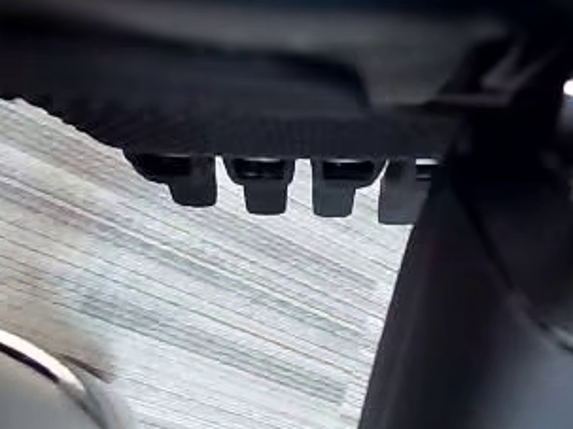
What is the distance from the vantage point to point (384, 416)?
0.053 meters

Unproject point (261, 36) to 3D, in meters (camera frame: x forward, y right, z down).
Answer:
(0.049, -0.002, -0.014)

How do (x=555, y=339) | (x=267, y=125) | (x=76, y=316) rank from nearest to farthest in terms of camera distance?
(x=555, y=339) → (x=267, y=125) → (x=76, y=316)

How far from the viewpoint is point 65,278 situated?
0.517 m

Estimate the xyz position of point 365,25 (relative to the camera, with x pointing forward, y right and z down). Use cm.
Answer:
(4.7, 0.6, -1.5)

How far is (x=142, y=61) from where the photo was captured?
5.3cm

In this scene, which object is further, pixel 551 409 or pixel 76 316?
pixel 76 316

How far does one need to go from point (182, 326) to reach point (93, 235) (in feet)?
0.388

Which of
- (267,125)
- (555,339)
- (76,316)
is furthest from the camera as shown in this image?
(76,316)

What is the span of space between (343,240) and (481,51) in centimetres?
58.6

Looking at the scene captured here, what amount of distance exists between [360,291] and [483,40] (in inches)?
23.43

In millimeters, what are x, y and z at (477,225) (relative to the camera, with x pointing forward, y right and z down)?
(46, 16, 1)

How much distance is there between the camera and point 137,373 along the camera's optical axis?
0.528 m

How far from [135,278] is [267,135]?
0.505 m

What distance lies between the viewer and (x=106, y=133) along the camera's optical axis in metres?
0.069

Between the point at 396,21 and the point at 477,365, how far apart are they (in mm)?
28

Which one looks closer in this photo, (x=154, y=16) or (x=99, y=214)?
(x=154, y=16)

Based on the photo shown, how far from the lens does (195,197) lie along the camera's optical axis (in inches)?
4.82

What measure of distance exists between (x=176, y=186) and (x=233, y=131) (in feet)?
0.180

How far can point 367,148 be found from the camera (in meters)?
0.062

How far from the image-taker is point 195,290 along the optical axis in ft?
1.839

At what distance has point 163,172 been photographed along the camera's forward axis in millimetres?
105

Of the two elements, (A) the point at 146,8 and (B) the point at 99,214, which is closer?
(A) the point at 146,8
